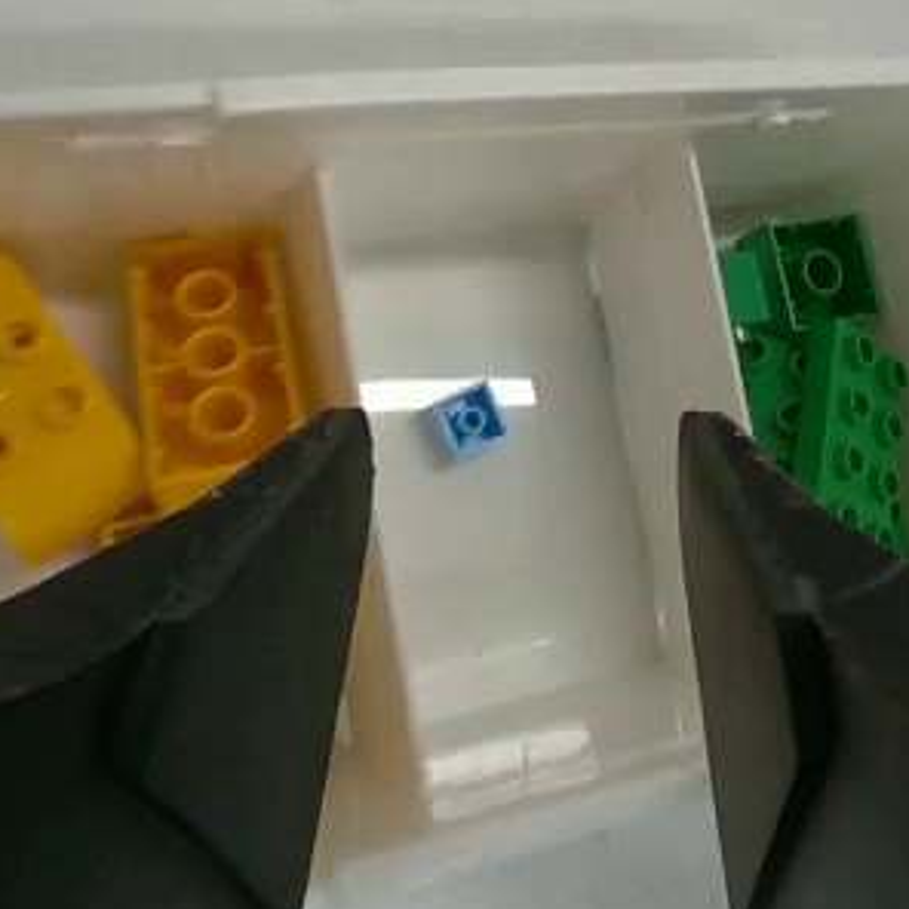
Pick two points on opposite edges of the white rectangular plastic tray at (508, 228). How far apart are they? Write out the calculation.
Actual span ≈ 14.2 cm
Opposite edges: (414, 73), (462, 864)
Span in the image = √((462 − 414)² + (864 − 73)²) = 792 px
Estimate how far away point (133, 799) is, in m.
0.067
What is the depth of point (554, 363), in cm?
32.6
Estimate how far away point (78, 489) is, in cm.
24.3
